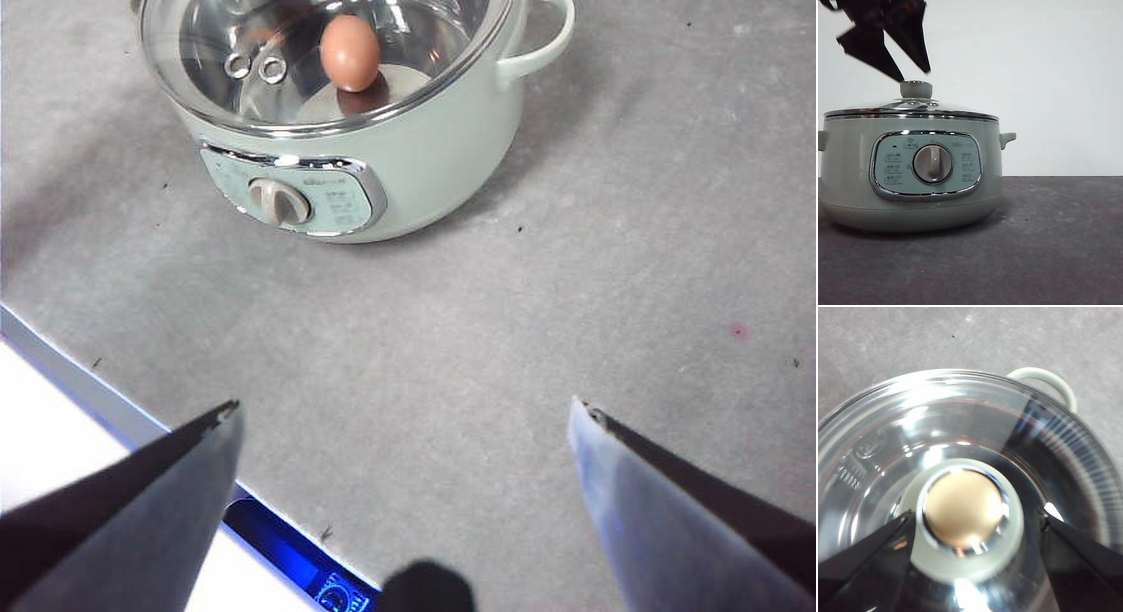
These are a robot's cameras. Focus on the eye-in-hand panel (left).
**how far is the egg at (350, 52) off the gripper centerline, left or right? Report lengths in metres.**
0.046 metres to the left

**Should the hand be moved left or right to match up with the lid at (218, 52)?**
left

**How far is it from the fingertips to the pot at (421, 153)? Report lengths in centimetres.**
roughly 24.2 centimetres

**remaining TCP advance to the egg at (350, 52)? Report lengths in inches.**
roughly 12.9 inches

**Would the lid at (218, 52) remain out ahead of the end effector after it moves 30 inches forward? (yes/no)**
no

